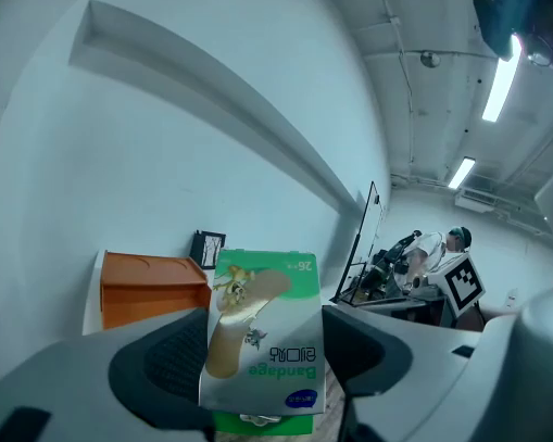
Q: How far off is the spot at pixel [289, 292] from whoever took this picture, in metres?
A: 0.094 metres.
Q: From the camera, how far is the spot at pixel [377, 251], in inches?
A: 173.2 inches.
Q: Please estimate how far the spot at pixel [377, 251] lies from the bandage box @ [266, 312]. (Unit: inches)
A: 208.9 inches.
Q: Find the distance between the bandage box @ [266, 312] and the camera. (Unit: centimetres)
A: 8.7 centimetres.
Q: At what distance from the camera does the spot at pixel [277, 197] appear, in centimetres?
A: 107.5 centimetres.
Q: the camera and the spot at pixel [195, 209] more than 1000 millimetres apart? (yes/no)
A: No.
